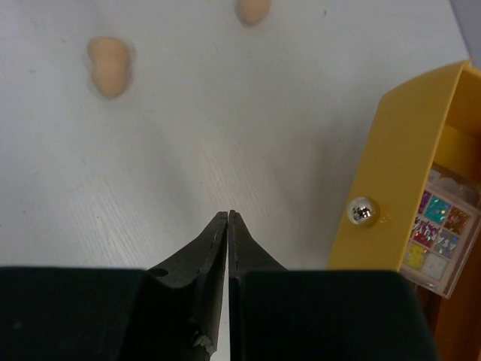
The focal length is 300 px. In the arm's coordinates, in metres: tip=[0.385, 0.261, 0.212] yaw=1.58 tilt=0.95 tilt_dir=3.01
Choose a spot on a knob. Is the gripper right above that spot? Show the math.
Knob: at (363, 210)
Where the gripper would land: (204, 207)
Error right in the picture ≈ 0.103 m
Error up in the picture ≈ 0.002 m
Picture right, in the arm's axes = (cos(yaw), sin(yaw)) = (cos(1.58), sin(1.58)) = (-0.009, 1.000)
Picture up, in the arm's axes = (-sin(yaw), cos(yaw)) = (-1.000, -0.009)
Move = error right · picture right + error up · picture up = 0.103 · (-0.009, 1.000) + 0.002 · (-1.000, -0.009) = (-0.003, 0.103) m
Goal = tip + move = (0.385, 0.261) + (-0.003, 0.103) = (0.382, 0.364) m
Length of the move = √((-0.003)² + 0.103²) = 0.103 m
Lined up (within 0.02 m)? 0.103 ≥ 0.02, so no
